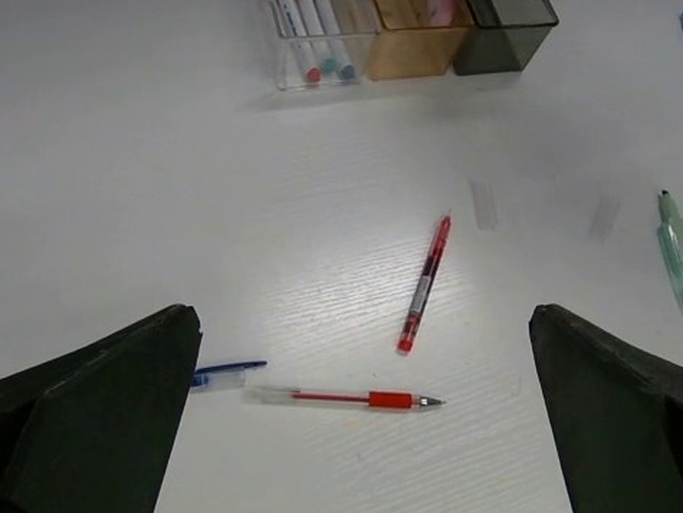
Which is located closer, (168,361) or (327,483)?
(168,361)

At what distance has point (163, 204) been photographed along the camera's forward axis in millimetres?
415

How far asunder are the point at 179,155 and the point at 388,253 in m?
0.174

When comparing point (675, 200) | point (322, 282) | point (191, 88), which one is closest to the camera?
point (322, 282)

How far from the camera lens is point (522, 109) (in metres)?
0.505

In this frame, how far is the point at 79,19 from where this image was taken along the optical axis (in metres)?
0.468

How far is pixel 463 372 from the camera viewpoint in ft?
1.307

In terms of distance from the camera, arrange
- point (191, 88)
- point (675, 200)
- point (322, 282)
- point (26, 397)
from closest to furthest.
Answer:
point (26, 397) < point (322, 282) < point (191, 88) < point (675, 200)

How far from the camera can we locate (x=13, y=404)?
0.279 ft

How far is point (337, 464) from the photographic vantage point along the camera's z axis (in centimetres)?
36.3

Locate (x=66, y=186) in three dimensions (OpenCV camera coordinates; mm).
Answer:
(-193, -50, 410)

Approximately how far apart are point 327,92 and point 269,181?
0.102m

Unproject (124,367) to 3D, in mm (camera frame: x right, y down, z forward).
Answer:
(-42, 22, 114)

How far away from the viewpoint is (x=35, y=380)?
0.318 ft

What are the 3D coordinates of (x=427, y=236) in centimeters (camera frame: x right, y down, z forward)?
(6.8, -1.6, 43.8)

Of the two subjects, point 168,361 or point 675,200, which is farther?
point 675,200

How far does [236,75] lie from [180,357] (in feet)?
1.224

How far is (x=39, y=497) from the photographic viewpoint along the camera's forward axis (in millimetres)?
87

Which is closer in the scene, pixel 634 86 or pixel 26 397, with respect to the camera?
pixel 26 397

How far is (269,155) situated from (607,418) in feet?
1.239

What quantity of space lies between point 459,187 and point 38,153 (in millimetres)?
317

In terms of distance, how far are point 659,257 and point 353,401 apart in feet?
0.968

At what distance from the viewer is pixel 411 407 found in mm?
381
